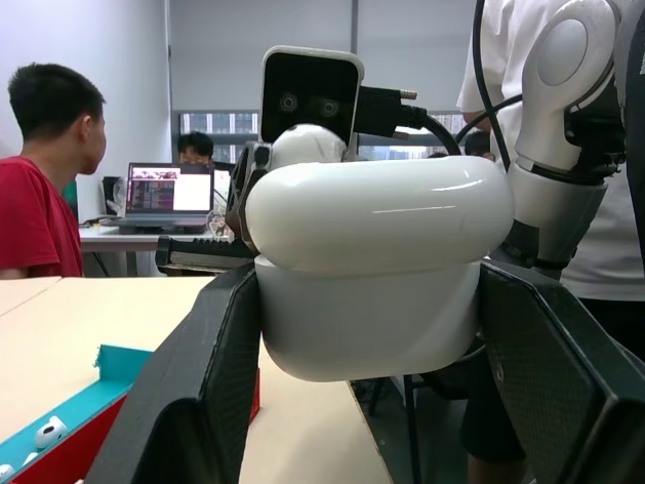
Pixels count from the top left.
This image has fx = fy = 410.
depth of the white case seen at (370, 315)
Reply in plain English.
Seen from the camera, the white case seen at (370, 315) lies at a depth of 8.8 cm.

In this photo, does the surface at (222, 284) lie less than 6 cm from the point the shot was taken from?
No.

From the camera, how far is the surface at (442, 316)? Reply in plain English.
Seen from the camera, the surface at (442, 316) lies at a depth of 9.0 cm.

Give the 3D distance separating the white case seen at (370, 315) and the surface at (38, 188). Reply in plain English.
The white case seen at (370, 315) and the surface at (38, 188) sit about 104.6 cm from each other.

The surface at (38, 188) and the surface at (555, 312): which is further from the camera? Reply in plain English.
Measured from the camera, the farther of the surface at (38, 188) and the surface at (555, 312) is the surface at (38, 188).

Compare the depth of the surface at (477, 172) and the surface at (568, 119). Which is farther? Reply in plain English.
Between the surface at (568, 119) and the surface at (477, 172), the one that lies farther from the camera is the surface at (568, 119).

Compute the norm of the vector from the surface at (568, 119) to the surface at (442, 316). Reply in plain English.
As the crow flies, the surface at (568, 119) to the surface at (442, 316) is 23.9 cm.

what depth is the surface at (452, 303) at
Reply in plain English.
In camera coordinates, the surface at (452, 303) has a depth of 8.9 cm.

